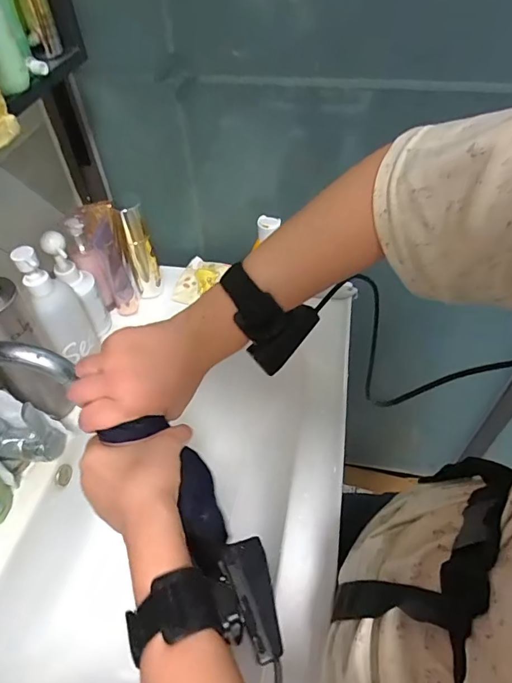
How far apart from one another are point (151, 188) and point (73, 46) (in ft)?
1.111

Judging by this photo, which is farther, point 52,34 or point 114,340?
point 52,34

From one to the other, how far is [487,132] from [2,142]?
375 millimetres

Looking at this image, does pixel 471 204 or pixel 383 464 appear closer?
pixel 471 204

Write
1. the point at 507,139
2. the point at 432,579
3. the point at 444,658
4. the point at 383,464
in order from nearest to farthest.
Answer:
the point at 507,139 < the point at 444,658 < the point at 432,579 < the point at 383,464

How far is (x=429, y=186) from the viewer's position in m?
0.284

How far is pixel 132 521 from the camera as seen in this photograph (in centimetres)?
29.6

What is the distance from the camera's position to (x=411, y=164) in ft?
0.956

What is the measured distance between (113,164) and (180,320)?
56.7 cm

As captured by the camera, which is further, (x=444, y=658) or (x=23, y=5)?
(x=23, y=5)

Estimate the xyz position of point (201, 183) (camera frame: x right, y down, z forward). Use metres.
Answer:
(-0.148, -0.429, 1.194)

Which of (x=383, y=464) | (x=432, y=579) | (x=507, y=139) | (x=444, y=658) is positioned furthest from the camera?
(x=383, y=464)

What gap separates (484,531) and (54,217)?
0.685 m

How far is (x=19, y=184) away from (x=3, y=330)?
0.260 metres

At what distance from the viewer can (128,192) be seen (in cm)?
86.0

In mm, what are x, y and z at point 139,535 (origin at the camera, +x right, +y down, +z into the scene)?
(-77, 128, 291)

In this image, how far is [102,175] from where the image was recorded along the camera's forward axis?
74.2 centimetres

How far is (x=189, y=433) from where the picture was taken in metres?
0.377

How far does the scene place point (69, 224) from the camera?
64.6 cm

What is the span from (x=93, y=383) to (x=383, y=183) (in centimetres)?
26.4

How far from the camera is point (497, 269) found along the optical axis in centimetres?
28.9

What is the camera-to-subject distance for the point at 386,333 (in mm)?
983

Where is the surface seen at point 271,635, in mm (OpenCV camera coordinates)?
(10, 180, 271)
